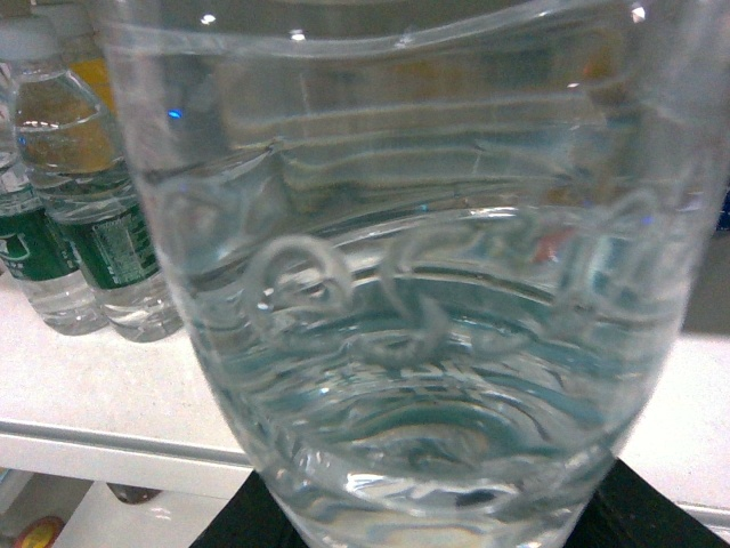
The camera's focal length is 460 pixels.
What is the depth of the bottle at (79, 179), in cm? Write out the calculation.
True size ≈ 5.5 cm
Endpoints: (38, 193), (124, 164)
Apparent size = √((124 − 38)² + (193 − 164)²) = 91 px
Distance = focal length × true size ÷ apparent size = 460 × 5.5 ÷ 91 = 27.8 cm
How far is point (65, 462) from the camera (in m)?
0.307
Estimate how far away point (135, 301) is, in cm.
33.6
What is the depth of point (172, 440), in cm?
29.4
